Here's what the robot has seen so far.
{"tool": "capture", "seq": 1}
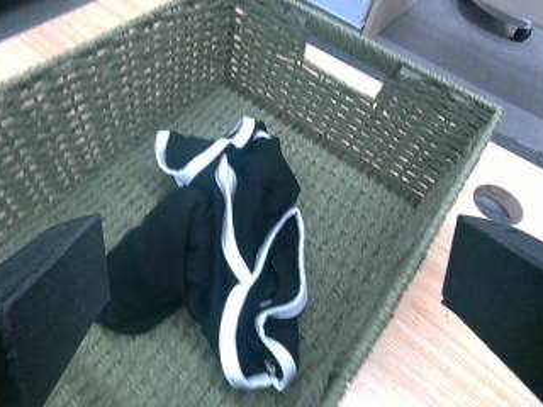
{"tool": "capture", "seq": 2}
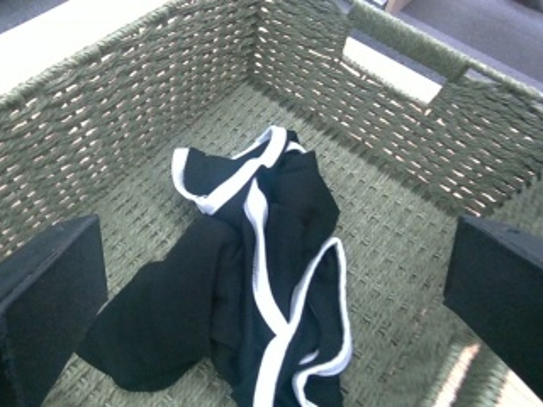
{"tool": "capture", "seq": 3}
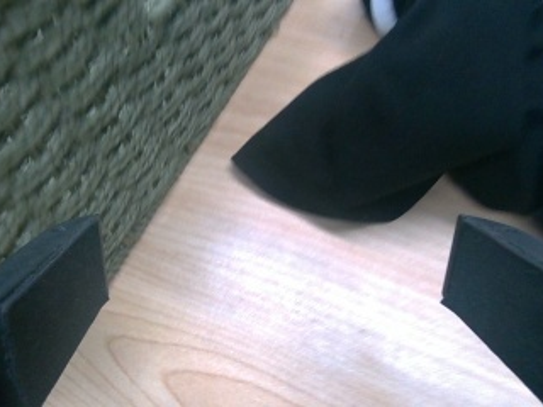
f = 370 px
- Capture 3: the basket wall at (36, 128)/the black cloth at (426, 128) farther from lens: The black cloth.
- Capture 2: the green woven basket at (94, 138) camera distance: 24.3 centimeters.
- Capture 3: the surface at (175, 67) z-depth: 14.7 centimeters.
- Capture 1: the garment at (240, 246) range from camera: 25.9 centimeters.
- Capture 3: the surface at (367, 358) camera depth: 14.2 centimeters.
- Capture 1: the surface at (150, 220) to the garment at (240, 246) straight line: 6.4 centimeters.
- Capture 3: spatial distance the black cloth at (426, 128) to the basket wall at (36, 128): 12.7 centimeters.
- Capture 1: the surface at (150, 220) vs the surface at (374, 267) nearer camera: The surface at (150, 220).
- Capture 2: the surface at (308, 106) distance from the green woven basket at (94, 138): 19.8 centimeters.
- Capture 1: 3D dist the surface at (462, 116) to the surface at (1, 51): 48.1 centimeters.
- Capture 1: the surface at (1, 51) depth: 39.7 centimeters.
